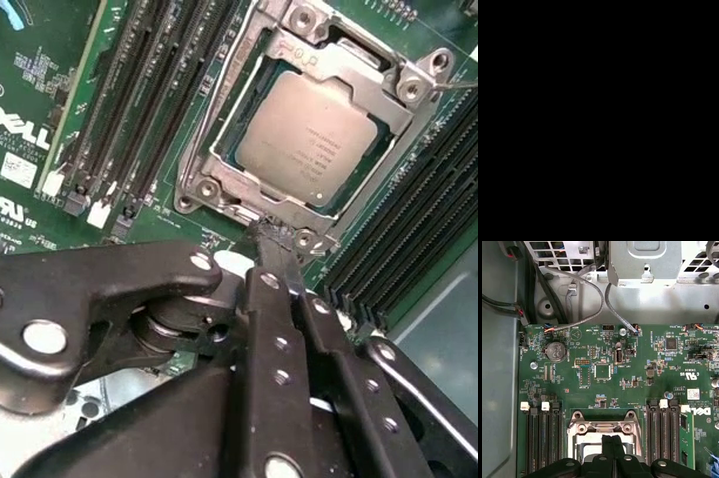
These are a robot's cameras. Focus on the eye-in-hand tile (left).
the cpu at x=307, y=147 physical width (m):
0.043
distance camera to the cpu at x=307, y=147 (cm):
17.3
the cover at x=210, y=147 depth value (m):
0.177
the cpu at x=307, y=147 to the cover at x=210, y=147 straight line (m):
0.036
